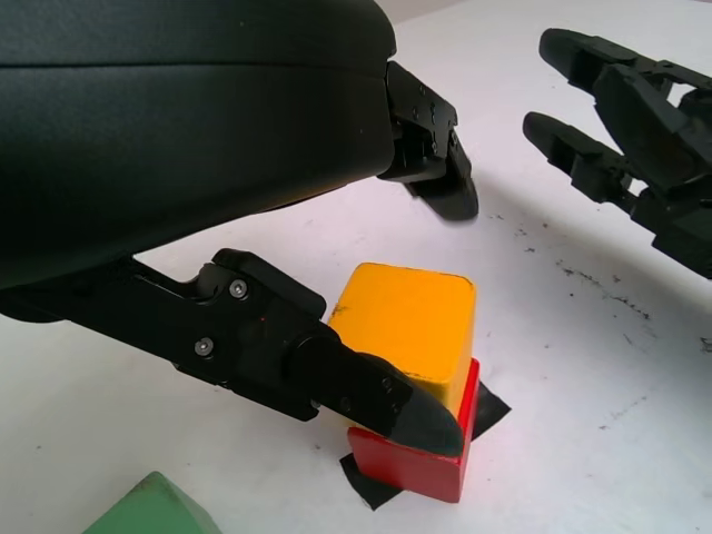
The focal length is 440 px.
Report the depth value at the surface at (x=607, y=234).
About 281 millimetres.

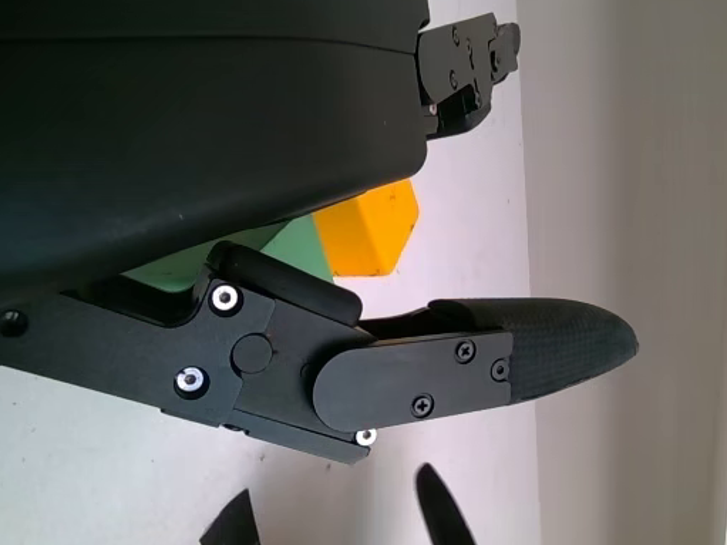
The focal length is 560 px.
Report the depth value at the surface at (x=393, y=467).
About 331 millimetres.

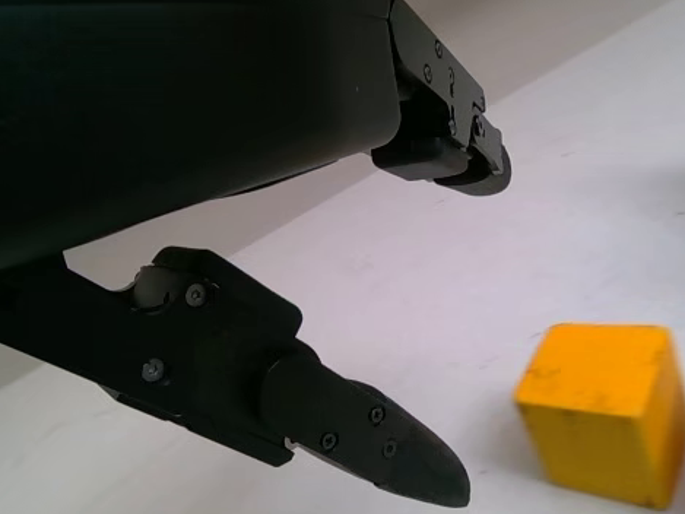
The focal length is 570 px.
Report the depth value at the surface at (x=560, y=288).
About 311 millimetres.

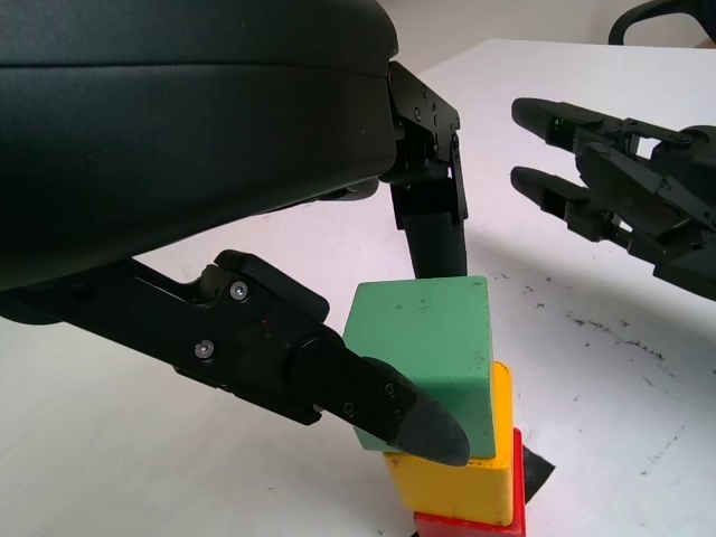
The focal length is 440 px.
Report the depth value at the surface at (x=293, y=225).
About 437 millimetres.

